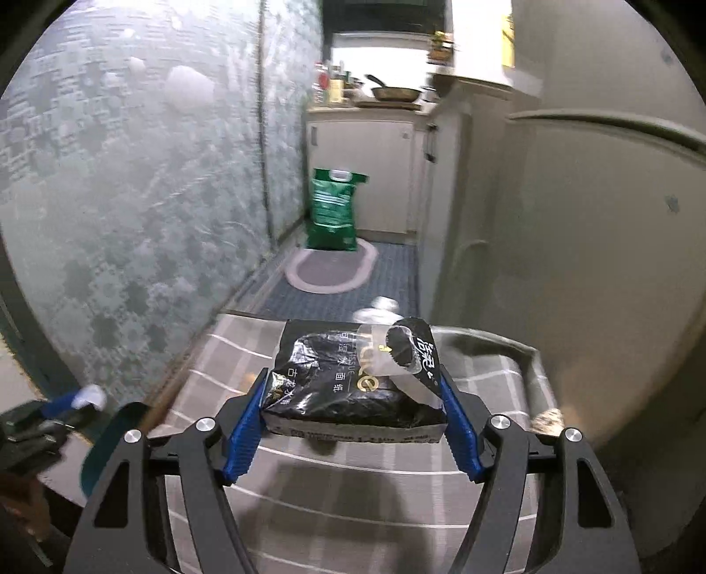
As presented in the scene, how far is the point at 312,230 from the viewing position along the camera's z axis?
136.6 centimetres

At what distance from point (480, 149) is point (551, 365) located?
0.38m

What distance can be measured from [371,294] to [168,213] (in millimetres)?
797

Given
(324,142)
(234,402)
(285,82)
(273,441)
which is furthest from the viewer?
(324,142)

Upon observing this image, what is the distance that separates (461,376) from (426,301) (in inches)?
22.69

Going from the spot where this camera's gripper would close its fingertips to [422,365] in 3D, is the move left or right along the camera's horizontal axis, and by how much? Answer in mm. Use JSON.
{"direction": "right", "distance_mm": 26}

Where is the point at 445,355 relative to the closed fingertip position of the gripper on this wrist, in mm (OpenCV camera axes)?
(75, 10, 78)

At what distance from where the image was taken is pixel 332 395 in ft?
0.31

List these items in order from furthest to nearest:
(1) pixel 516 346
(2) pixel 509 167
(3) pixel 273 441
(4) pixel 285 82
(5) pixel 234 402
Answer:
1. (4) pixel 285 82
2. (2) pixel 509 167
3. (1) pixel 516 346
4. (3) pixel 273 441
5. (5) pixel 234 402

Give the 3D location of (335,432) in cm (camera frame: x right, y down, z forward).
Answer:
(-0.6, 5.0, 9.2)

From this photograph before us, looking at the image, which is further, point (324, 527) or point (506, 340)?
point (506, 340)

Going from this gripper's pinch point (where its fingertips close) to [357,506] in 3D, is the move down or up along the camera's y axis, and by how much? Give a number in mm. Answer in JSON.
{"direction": "down", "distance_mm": 84}

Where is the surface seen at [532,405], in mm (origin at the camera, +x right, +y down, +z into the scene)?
(151, 90, 177)

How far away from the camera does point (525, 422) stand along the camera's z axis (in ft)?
0.51

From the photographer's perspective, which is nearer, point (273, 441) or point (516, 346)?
point (273, 441)

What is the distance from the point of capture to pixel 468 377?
20.3cm

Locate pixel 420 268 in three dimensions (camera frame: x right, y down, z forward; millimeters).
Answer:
(271, -118, 1057)

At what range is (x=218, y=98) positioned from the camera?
53.7cm

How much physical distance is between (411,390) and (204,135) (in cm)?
76.8

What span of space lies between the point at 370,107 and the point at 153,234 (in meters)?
1.13

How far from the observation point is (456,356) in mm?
209

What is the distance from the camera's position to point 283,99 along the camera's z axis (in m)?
0.96

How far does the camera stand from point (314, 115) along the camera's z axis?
1.14m

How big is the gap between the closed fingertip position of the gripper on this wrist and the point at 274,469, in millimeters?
92

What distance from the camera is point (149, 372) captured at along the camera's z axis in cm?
48.6

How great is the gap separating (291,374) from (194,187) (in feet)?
2.23
